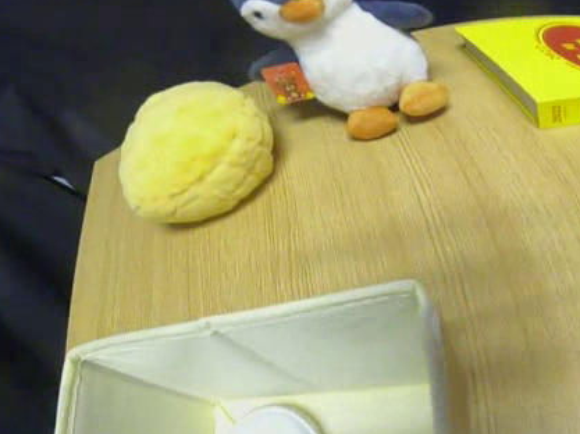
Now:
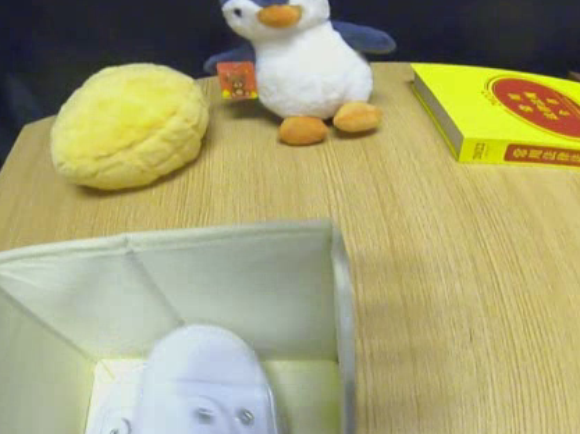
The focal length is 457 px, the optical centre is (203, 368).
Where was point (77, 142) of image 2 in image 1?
[147, 184]
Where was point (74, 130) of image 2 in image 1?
[140, 171]
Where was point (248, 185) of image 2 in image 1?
[331, 194]
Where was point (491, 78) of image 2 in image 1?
[538, 28]
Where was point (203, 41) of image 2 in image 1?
[241, 41]
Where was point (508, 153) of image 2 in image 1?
out of view
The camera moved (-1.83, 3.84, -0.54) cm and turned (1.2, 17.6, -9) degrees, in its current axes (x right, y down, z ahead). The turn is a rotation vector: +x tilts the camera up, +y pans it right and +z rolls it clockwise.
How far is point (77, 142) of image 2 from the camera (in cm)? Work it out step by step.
Same point in image 1: (147, 184)
Lens distortion: too large to triangulate
Depth by eye ≈ 35.8 cm
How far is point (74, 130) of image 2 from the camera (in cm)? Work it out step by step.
Same point in image 1: (140, 171)
Lens distortion: too large to triangulate
Depth by eye ≈ 35.4 cm
